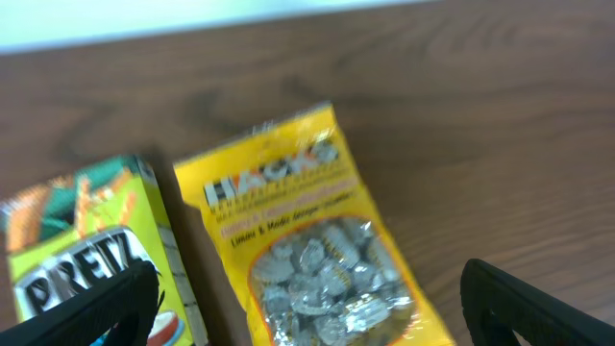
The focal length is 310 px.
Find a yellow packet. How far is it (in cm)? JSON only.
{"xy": [328, 291], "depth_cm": 17.7}
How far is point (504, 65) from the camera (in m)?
0.262
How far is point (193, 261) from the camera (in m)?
0.194
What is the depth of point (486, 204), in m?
0.220
